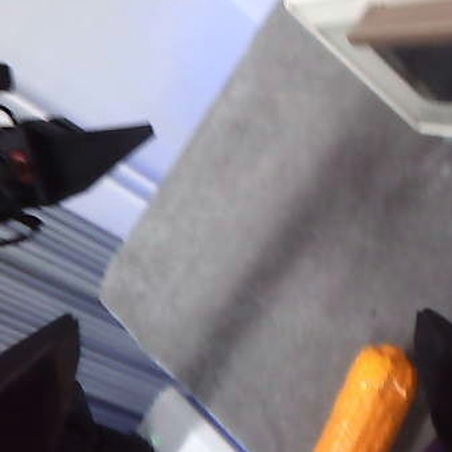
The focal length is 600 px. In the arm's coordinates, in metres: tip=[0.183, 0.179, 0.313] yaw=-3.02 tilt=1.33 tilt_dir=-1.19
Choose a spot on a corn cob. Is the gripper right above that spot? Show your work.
Corn cob: at (357, 444)
Where the gripper would land: right of the picture
Gap right in the picture: about -0.154 m
Gap up in the picture: about 0.110 m
Picture right, in the arm's axes = (cos(yaw), sin(yaw)) = (cos(-3.02), sin(-3.02)) = (-0.993, -0.121)
Picture up, in the arm's axes = (-sin(yaw), cos(yaw)) = (0.121, -0.993)
Move = gap right * picture right + gap up * picture up = -0.154 * (-0.993, -0.121) + 0.110 * (0.121, -0.993) = (0.166, -0.091) m
Goal = tip + move = (0.183, 0.179) + (0.166, -0.091) = (0.349, 0.088) m
Distance to move = sqrt(0.166^2 + (-0.091)^2) = 0.189 m
Lined up (within 0.02 m)? 0.189 >= 0.02, so no
